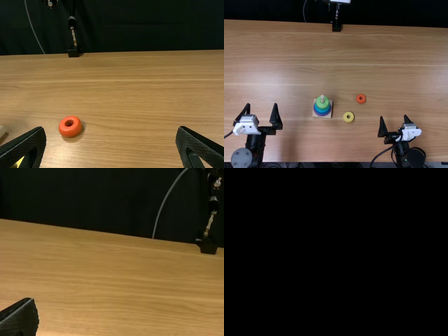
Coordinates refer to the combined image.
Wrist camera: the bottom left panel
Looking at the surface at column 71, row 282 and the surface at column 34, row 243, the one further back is the surface at column 34, row 243.
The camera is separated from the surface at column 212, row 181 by 50.9 cm.
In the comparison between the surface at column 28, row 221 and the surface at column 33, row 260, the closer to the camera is the surface at column 33, row 260.
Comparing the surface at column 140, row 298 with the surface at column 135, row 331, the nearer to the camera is the surface at column 135, row 331.
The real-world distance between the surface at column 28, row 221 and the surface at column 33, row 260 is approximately 31.3 cm.
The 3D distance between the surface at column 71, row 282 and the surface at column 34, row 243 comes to 17.3 cm.
